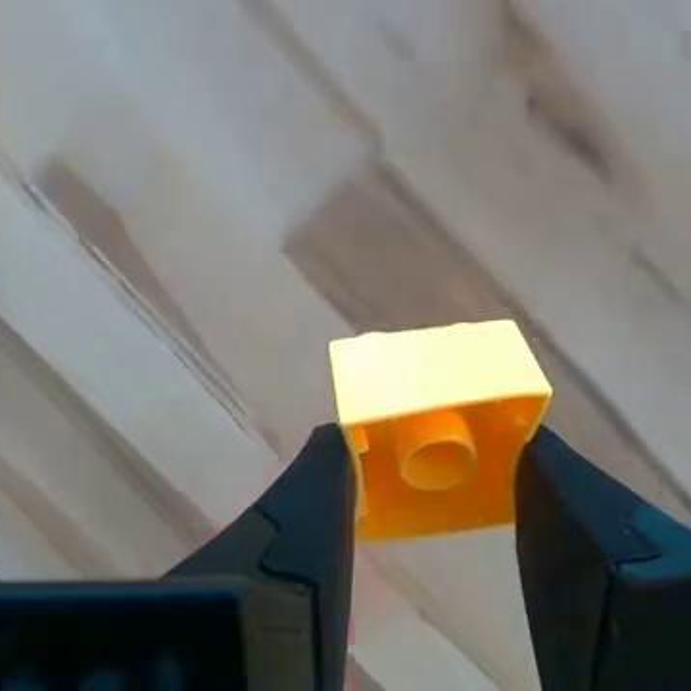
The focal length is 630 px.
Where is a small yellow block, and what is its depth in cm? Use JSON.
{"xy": [434, 432], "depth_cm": 9.2}
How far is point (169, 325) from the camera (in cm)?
19.5
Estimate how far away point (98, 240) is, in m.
0.189
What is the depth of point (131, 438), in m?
0.212
